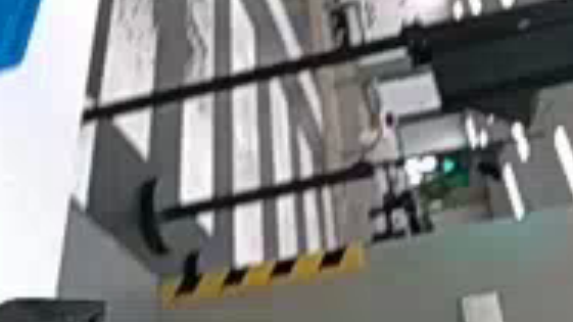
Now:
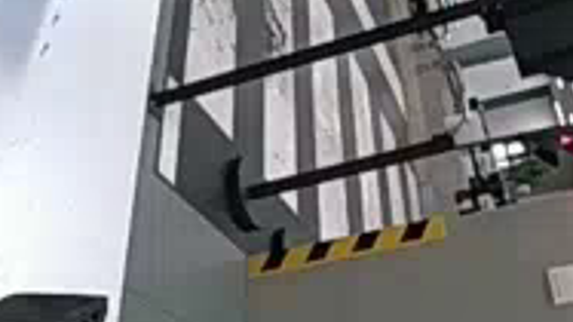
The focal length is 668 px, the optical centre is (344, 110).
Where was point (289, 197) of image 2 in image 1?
[205, 221]
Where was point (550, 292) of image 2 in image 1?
[463, 321]
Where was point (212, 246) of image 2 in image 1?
[124, 272]
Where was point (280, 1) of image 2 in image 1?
[202, 14]
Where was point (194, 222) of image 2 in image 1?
[106, 247]
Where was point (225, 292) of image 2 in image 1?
[135, 321]
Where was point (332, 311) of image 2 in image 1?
out of view
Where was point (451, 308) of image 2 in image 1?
out of view
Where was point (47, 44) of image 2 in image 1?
out of view
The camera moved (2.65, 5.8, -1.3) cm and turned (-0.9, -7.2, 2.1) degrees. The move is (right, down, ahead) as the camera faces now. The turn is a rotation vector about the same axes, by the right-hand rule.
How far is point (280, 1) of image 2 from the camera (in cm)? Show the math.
Same point in image 1: (202, 14)
Lens distortion: small
Corrected for the turn = (202, 14) rotated by (0.9, 7.2, -2.1) degrees = (284, 9)
Disparity in y = 9 - 1 = 8 px, too small to triangulate
Estimated depth ~ 405.5 cm
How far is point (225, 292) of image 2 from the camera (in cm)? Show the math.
Same point in image 1: (135, 321)
Lens distortion: small
Corrected for the turn = (135, 321) rotated by (0.9, 7.2, -2.1) degrees = (232, 309)
Disparity in y = 309 - 292 = 17 px
Pixels from centre = 309 - 110 = 199 px
Depth = (focal length * move down - pixels from centre * move ahead) / disparity = (668 * 5.8 - 199 * (-1.3)) / 17 = (3874.4 - (-258.7)) / 17 = 4133.1 / 17 = 243.1 cm
